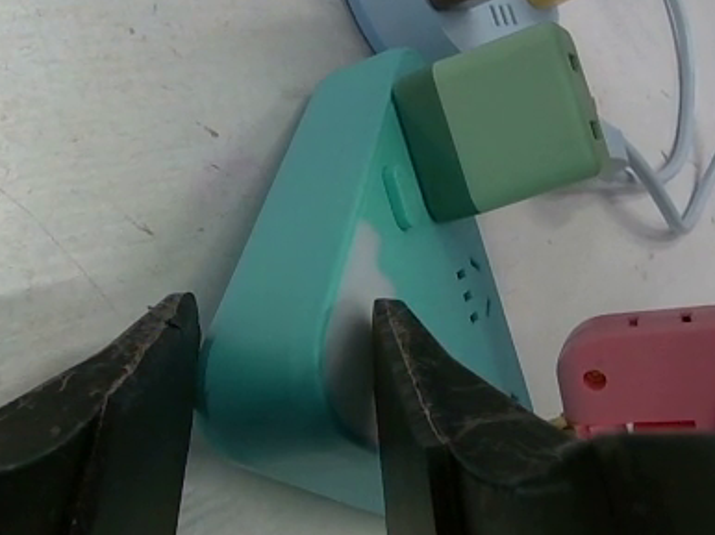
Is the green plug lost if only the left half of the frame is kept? yes
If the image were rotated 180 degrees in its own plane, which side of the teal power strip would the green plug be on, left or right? left
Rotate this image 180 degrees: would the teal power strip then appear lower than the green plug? no
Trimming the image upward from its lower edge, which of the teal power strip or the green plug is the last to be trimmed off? the green plug
